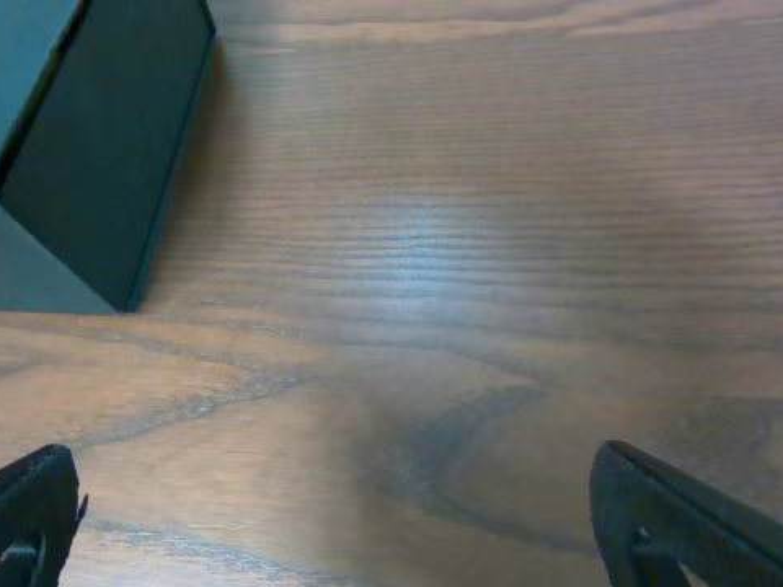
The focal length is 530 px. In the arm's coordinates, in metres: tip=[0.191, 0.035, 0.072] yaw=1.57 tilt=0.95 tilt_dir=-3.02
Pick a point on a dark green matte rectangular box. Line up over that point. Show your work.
Dark green matte rectangular box: at (2, 108)
Spot straight below the gripper: (368, 530)
Offset right in the image ≈ -0.097 m
Offset up in the image ≈ 0.106 m
Image right, in the arm's axes = (cos(yaw), sin(yaw)) = (cos(1.57), sin(1.57)) = (0.001, 1.000)
Image up, in the arm's axes = (-sin(yaw), cos(yaw)) = (-1.000, 0.001)
Move = offset right × image right + offset up × image up = -0.097 × (0.001, 1.000) + 0.106 × (-1.000, 0.001) = (-0.106, -0.097) m
Target = tip + move = (0.191, 0.035) + (-0.106, -0.097) = (0.085, -0.062) m
Distance to move = √((-0.106)² + (-0.097)²) = 0.144 m
Lined up to begin with (within 0.02 m)? 0.144 ≥ 0.02, so no
